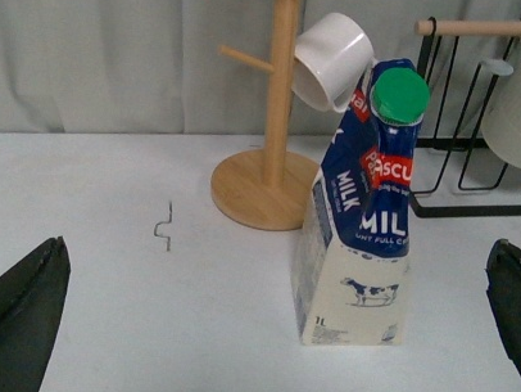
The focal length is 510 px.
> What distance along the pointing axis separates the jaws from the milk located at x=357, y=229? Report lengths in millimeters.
158 millimeters
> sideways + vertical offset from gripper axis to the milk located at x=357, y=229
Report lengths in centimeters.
right: 7.2 centimeters / down: 13.1 centimeters
